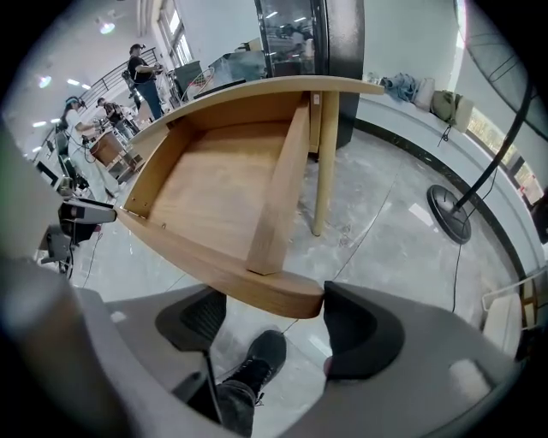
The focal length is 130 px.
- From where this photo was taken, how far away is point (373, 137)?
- Maybe 34.0 inches.
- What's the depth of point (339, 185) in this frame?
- Depth: 23.7 inches.
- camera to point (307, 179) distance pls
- 25.9 inches from the camera.
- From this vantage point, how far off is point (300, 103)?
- That's 6.1 inches.
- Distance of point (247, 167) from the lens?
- Estimated at 8.5 inches.
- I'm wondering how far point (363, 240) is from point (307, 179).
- Best guess: 15.9 inches.
